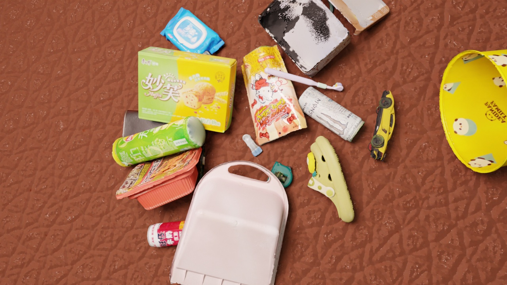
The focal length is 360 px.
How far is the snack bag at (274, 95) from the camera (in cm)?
83.3
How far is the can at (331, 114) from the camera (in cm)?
80.8
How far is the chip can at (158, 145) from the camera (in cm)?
81.8
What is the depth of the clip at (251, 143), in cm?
84.8
